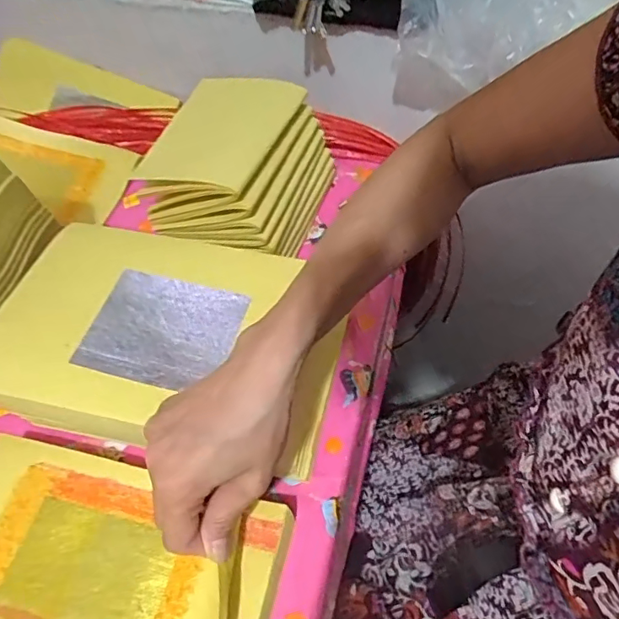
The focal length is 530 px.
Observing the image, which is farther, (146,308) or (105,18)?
(105,18)

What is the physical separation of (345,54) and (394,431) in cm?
40.5

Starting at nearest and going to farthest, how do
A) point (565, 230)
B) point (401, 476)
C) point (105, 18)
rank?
point (401, 476)
point (105, 18)
point (565, 230)

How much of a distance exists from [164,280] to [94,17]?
17.35 inches

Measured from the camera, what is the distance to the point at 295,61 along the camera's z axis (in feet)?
2.020

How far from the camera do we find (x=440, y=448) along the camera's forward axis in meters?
0.492

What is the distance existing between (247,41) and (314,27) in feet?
0.397

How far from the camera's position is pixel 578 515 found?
26.6cm

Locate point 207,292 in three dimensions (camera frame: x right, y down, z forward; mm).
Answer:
(-80, -14, 418)

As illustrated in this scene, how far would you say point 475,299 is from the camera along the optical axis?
0.981 m

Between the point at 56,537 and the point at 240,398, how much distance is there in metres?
0.185

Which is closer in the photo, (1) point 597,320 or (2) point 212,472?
(1) point 597,320

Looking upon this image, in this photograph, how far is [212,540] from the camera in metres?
0.314

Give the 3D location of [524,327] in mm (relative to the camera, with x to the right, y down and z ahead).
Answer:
(413, 35, 1013)

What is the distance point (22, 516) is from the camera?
369mm

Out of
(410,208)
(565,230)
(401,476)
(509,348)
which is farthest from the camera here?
(509,348)

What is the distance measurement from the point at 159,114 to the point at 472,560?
589 millimetres

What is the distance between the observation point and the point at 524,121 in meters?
0.324

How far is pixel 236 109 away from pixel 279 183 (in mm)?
114

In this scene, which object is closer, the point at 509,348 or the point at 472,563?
the point at 472,563

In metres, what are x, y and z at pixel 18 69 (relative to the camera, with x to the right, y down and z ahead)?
(-0.398, -0.327, 0.721)

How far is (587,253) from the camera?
0.945 meters

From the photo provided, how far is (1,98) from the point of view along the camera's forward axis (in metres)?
0.772
